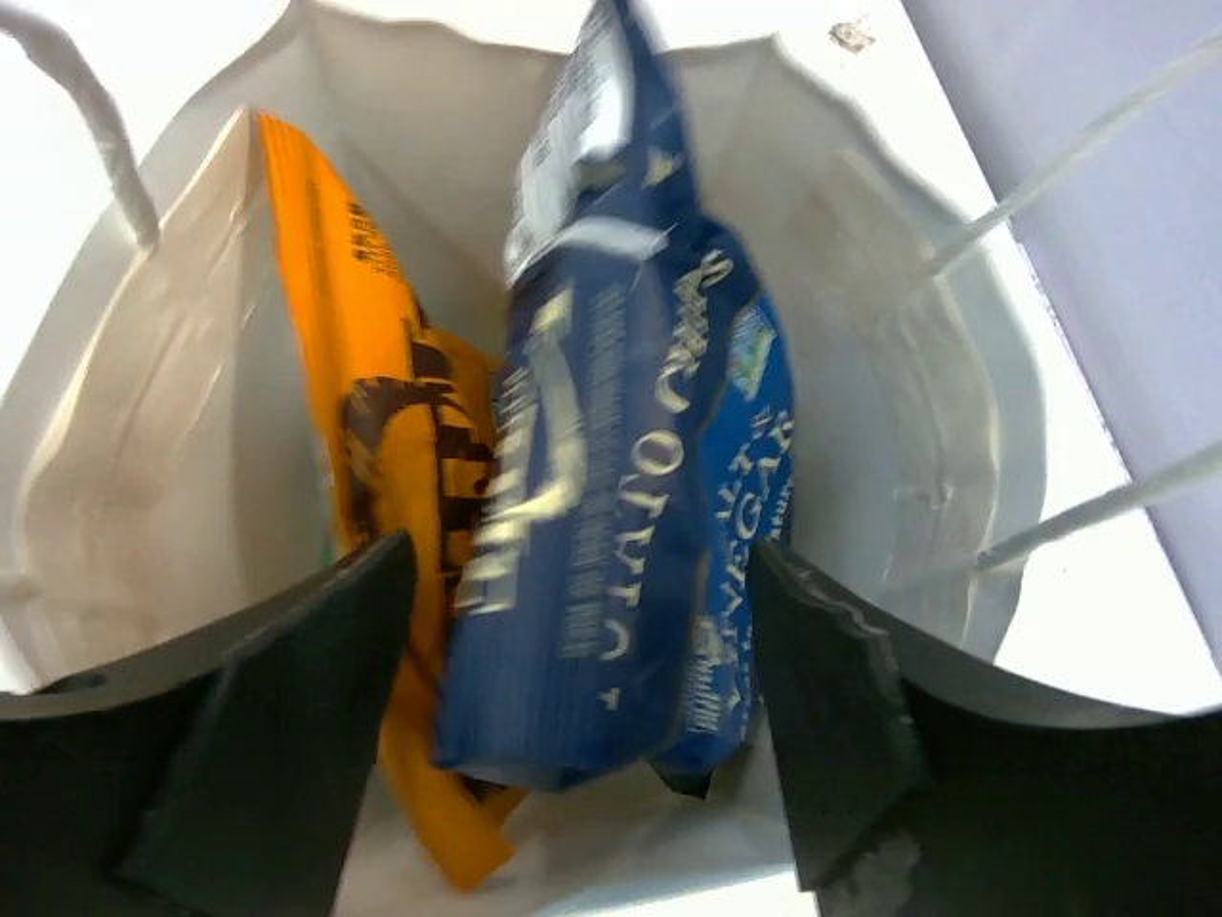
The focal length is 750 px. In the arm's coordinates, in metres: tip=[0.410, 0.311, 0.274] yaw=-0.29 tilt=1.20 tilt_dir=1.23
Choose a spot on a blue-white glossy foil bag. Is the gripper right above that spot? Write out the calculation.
Blue-white glossy foil bag: at (600, 648)
Spot straight below the gripper: (580, 552)
Gap right in the image ≈ 0.004 m
Gap up in the image ≈ -0.020 m
Image right, in the arm's axes = (cos(yaw), sin(yaw)) = (cos(-0.29), sin(-0.29)) = (0.958, -0.286)
Image up, in the arm's axes = (-sin(yaw), cos(yaw)) = (0.286, 0.958)
Move = gap right × image right + gap up × image up = 0.004 × (0.958, -0.286) + (-0.020) × (0.286, 0.958) = (-0.002, -0.020) m
Target = tip + move = (0.410, 0.311) + (-0.002, -0.020) = (0.408, 0.291) m
Length of the move = √((-0.002)² + (-0.020)²) = 0.02010 m
Lined up (within 0.02 m)? 0.02010 ≥ 0.02, so no
